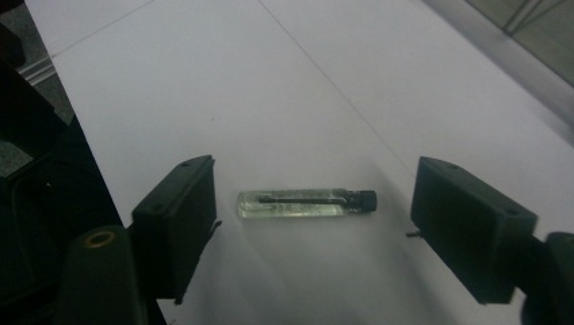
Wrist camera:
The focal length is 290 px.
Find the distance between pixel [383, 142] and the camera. 4.8 inches
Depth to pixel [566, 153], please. 4.5 inches
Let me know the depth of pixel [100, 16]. 6.3 inches
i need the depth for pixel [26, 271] 5.4 inches
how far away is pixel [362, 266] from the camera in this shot 4.2 inches
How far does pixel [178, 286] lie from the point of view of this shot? 2.6 inches
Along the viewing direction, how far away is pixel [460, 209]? 2.8 inches
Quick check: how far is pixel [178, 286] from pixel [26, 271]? 4.7 inches
